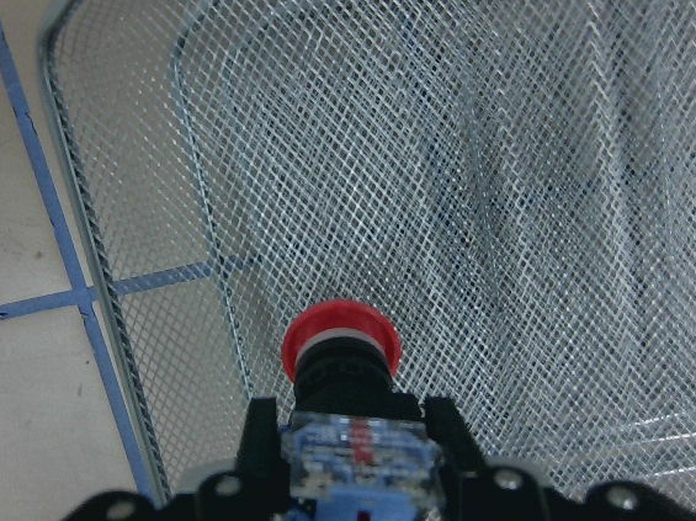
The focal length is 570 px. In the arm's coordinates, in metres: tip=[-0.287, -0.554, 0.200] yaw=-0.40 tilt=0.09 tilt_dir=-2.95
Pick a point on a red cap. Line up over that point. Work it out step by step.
Red cap: pixel (348, 317)
Where the gripper would land: (350, 295)
Gap right in the image: about -0.001 m
Gap up in the image: about 0.021 m, after correcting for the viewing angle (in raw pixels, the point is below the landing spot)
Image right, in the arm's axes = (cos(yaw), sin(yaw)) = (cos(-0.40), sin(-0.40)) = (0.921, -0.389)
Image up, in the arm's axes = (-sin(yaw), cos(yaw)) = (0.389, 0.921)
Move = gap right * image right + gap up * image up = -0.001 * (0.921, -0.389) + 0.021 * (0.389, 0.921) = (0.007, 0.020) m
Goal = tip + move = (-0.287, -0.554) + (0.007, 0.020) = (-0.280, -0.534) m
Distance to move = sqrt(0.007^2 + 0.020^2) = 0.021 m
Lined up already (within 0.02 m)? 0.021 >= 0.02, so no
